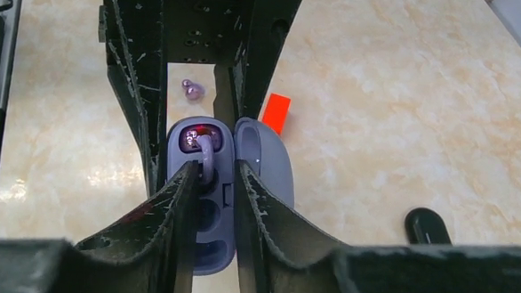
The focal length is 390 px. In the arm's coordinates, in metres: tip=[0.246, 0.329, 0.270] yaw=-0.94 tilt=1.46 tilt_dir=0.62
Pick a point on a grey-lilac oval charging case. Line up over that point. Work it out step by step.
Grey-lilac oval charging case: pixel (215, 238)
Going straight down, the gripper lands at: (214, 171)
Error right in the image ≈ 0.001 m
Error up in the image ≈ -0.022 m
Image right, in the arm's axes = (cos(yaw), sin(yaw)) = (cos(-0.94), sin(-0.94)) = (0.590, -0.808)
Image up, in the arm's axes = (-sin(yaw), cos(yaw)) = (0.808, 0.590)
Move = error right × image right + error up × image up = 0.001 × (0.590, -0.808) + (-0.022) × (0.808, 0.590) = (-0.017, -0.014) m
Goal = tip + move = (0.246, 0.329) + (-0.017, -0.014) = (0.229, 0.315) m
Length of the move = √((-0.017)² + (-0.014)²) = 0.022 m
Lined up already (within 0.02 m)? 0.022 ≥ 0.02, so no
